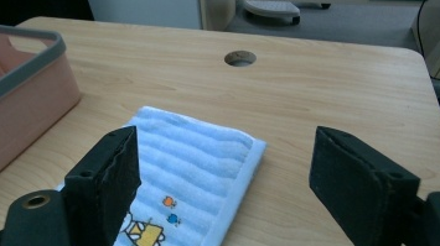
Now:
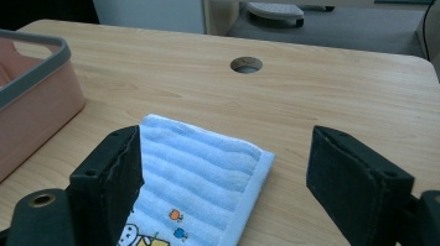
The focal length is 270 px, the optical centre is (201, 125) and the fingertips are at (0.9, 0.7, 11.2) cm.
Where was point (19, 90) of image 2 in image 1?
[14, 83]
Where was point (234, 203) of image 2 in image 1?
[227, 189]
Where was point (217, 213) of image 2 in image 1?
[210, 199]
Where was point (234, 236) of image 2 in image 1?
[226, 221]
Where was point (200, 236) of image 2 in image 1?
[192, 221]
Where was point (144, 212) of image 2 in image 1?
[138, 199]
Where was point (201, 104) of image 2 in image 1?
[195, 96]
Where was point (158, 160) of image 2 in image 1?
[152, 149]
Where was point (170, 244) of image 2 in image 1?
[163, 229]
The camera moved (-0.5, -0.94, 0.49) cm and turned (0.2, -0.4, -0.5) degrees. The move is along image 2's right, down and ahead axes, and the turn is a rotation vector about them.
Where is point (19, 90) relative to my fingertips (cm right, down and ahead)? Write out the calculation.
In image 1: (14, 83)
Lens distortion: small
Without the rotation = (14, 83) rotated by (-0.2, 0.4, 0.5) degrees = (17, 83)
Shift in y = 83 - 90 = -7 px, too small to triangulate
Depth by eye ~ 27.2 cm
Right of the camera ~ -18.5 cm
Down from the camera ~ -3.6 cm
Offset = (right, down, depth) - fingertips = (-18.5, -3.6, 27.2) - (0.9, 0.7, 11.2) = (-19.4, -4.3, 16.0) cm
Would closing now pinch that exact spot? no
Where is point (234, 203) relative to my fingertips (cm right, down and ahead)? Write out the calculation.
In image 1: (227, 189)
Lens distortion: small
Without the rotation = (227, 189) rotated by (-0.2, 0.4, 0.5) degrees = (228, 190)
Shift in y = 190 - 203 = -13 px
Pixels from centre = 190 - 125 = 65 px
Depth = (focal length * move down - pixels from centre * move ahead) / shift = (270 * (-0.94) - 65 * 0.49) / (-13) = (-253.8 - 31.85) / (-13) = -285.65 / (-13) = 22.0 cm
Right of the camera = (x - centre x) * depth / focal length = (234 - 201) * 22.0 / 270 = 2.7 cm
Down from the camera = (y - centre y) * depth / focal length = (203 - 125) * 22.0 / 270 = 6.4 cm
Offset = (right, down, depth) - fingertips = (2.7, 6.4, 22.0) - (0.9, 0.7, 11.2) = (1.8, 5.7, 10.8) cm
Would closing now pinch that exact spot? no
